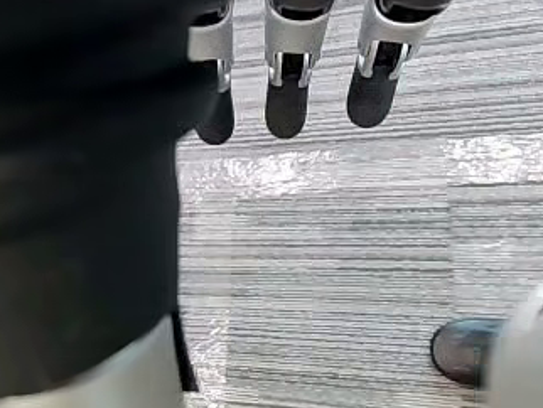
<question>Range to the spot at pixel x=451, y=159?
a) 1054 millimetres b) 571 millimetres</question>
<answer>b</answer>
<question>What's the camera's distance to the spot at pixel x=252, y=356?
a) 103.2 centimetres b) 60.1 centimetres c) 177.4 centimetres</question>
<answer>b</answer>
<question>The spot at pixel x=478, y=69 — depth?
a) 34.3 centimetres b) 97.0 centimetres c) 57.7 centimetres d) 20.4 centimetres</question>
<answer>c</answer>
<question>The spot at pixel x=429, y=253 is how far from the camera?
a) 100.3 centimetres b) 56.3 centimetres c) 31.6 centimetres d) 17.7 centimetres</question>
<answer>b</answer>
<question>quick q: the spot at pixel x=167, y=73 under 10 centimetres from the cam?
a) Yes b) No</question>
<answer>a</answer>
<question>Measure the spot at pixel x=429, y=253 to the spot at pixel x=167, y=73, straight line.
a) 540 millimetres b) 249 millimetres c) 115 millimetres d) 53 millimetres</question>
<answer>a</answer>
